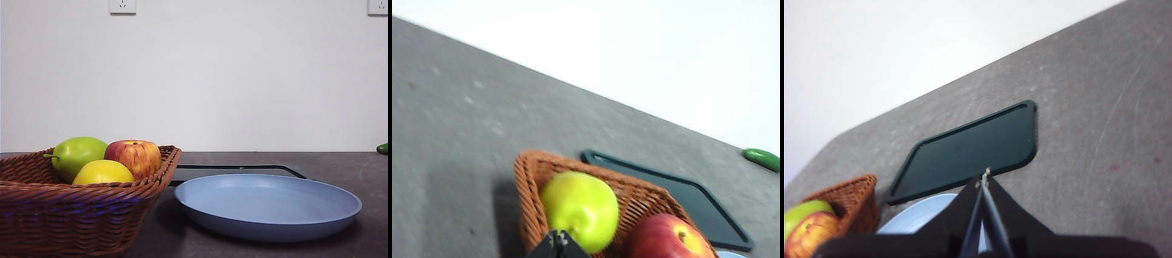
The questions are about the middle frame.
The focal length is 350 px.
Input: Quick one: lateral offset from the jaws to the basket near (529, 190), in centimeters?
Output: left: 2.3 centimeters
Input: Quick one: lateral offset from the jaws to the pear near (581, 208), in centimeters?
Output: right: 1.8 centimeters
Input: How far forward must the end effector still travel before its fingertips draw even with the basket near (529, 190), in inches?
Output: 5.5 inches
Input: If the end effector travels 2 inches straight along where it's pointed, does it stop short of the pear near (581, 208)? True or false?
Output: true
